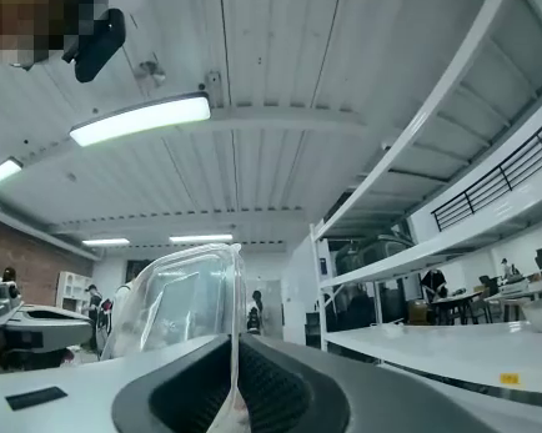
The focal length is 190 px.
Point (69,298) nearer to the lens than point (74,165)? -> no
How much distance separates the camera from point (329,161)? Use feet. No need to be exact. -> ~8 ft
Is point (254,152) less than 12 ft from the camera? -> yes
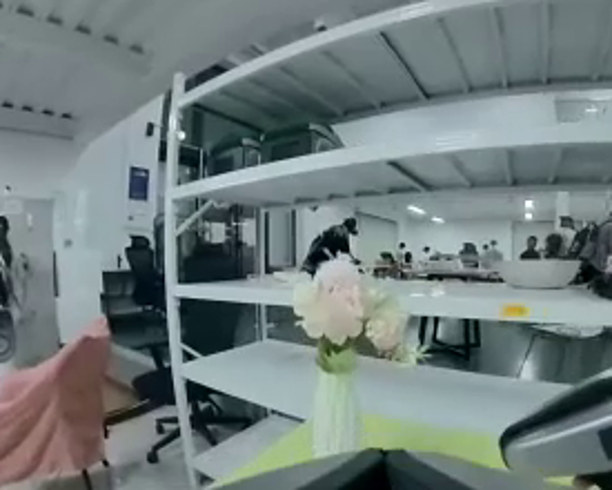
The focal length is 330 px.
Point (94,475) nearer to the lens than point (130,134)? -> yes
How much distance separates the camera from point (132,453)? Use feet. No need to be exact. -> ~6 ft
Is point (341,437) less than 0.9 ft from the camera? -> no
